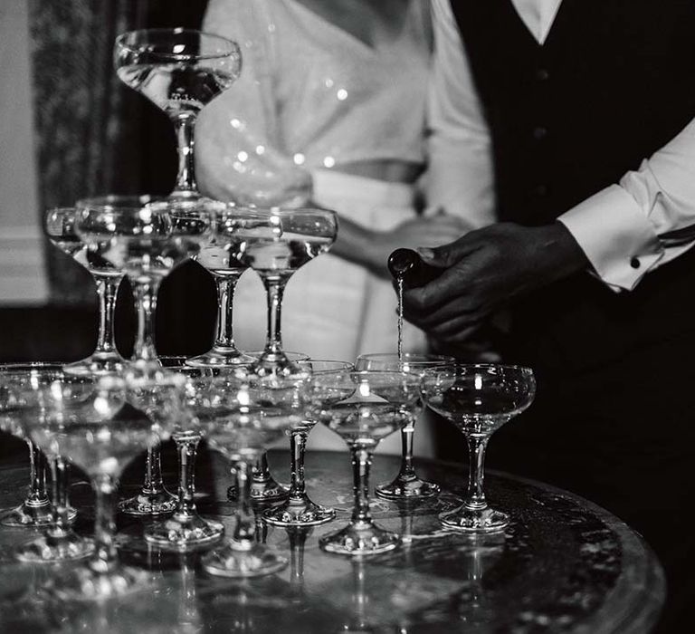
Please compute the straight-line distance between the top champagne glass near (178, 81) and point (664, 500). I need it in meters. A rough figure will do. ~0.7 meters
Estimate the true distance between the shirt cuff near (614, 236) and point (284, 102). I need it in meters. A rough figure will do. ~0.4 meters
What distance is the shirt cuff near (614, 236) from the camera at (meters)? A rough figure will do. ~1.3 meters
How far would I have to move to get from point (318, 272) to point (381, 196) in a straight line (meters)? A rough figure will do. ~0.1 meters
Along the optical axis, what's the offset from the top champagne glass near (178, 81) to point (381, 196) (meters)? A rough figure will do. ~0.5 meters
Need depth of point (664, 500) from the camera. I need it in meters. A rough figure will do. ~1.4 meters
